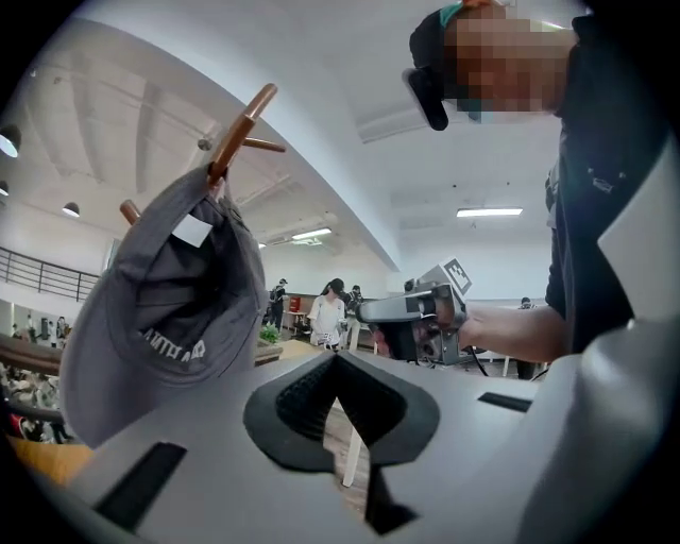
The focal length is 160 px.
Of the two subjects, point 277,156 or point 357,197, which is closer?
point 277,156

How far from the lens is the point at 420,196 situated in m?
2.542

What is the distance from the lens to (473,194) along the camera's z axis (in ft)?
7.218

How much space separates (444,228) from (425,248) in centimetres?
64.4

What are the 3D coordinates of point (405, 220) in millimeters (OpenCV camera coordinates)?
(1463, -1142, 3245)

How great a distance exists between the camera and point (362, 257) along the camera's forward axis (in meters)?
4.093

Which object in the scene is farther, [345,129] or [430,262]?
[430,262]

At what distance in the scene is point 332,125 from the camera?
110.5 centimetres

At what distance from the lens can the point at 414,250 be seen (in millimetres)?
3461

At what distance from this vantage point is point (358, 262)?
161.90 inches

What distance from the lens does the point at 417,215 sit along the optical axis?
2.987 meters

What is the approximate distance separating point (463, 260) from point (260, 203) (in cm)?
462.4

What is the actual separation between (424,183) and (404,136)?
0.944 m

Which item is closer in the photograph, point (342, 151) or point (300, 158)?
point (300, 158)

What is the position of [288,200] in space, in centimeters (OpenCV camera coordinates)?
(-102.8, -151.0, 308.5)

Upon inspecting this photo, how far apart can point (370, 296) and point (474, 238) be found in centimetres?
275.3

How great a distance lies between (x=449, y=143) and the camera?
4.881ft
